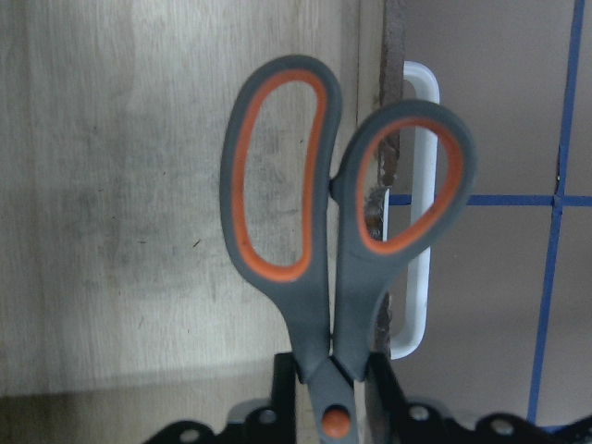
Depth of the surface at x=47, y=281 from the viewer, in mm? 238 millimetres
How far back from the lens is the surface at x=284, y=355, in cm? 15 centimetres
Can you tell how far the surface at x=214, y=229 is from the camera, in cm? 25 centimetres
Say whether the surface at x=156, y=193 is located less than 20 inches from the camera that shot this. yes
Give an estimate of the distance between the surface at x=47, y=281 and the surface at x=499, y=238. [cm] 36 centimetres
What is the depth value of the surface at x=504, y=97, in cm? 37 centimetres
